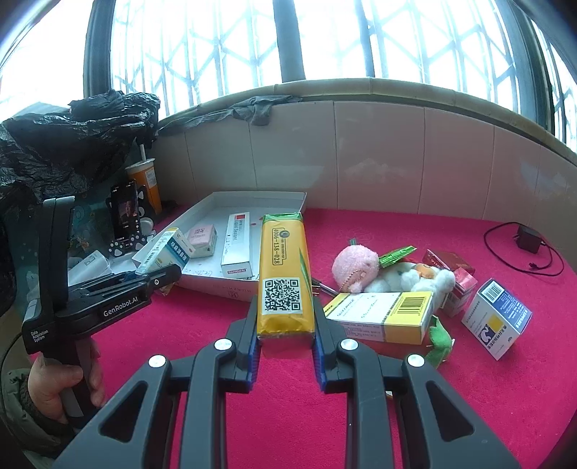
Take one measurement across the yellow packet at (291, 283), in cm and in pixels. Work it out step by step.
Physical size ≈ 2.4 cm
Endpoints: (259, 283), (311, 283)
Size in pixels = 311 - 259 = 52 px
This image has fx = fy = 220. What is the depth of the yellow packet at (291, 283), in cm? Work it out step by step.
Distance = focal length * physical size / size in pixels = 220 * 2.4 / 52 = 10.2 cm
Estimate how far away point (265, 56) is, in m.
0.527
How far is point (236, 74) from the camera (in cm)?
58.2
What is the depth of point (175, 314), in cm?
27.2
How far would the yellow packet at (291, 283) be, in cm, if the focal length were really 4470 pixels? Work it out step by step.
Distance = focal length * physical size / size in pixels = 4470 * 2.4 / 52 = 206.3 cm
